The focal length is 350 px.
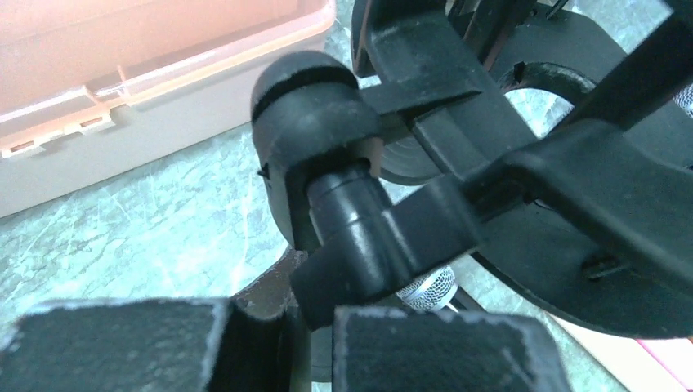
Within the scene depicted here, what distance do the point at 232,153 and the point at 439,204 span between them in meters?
0.302

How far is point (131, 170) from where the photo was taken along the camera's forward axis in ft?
1.098

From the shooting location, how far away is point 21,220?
314mm

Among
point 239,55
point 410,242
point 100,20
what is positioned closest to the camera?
point 410,242

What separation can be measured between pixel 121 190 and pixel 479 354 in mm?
371

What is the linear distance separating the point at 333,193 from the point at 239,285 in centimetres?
24.7

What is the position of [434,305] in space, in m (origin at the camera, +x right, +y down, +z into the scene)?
(0.068, 0.081, 0.269)

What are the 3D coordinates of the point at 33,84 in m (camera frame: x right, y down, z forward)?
(-0.186, -0.068, 0.208)

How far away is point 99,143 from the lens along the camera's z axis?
10.40 inches

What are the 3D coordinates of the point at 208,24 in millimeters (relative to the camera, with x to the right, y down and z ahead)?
(-89, -112, 227)

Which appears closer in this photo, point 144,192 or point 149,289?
point 149,289

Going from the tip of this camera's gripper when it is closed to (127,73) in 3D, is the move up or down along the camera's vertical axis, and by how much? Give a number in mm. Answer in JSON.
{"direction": "up", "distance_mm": 99}

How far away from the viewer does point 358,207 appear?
89mm

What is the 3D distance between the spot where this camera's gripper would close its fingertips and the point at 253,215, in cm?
19.6

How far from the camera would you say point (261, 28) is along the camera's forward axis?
24.7 cm

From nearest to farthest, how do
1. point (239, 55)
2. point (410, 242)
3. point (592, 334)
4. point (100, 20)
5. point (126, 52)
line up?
point (410, 242) < point (100, 20) < point (126, 52) < point (239, 55) < point (592, 334)

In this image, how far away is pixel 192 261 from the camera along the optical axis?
312 millimetres

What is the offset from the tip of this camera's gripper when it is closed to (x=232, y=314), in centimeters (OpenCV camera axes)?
(-0.5, -0.6, -11.5)

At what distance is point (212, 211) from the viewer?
0.327 metres

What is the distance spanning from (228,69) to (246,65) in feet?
0.046

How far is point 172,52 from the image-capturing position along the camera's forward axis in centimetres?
23.1

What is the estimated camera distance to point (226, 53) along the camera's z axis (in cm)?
24.5

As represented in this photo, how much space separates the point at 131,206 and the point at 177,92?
0.134 metres

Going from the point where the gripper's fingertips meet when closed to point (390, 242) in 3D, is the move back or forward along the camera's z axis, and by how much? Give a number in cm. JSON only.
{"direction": "back", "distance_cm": 6.8}

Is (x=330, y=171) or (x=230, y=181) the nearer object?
(x=330, y=171)

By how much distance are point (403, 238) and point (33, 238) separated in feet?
1.214
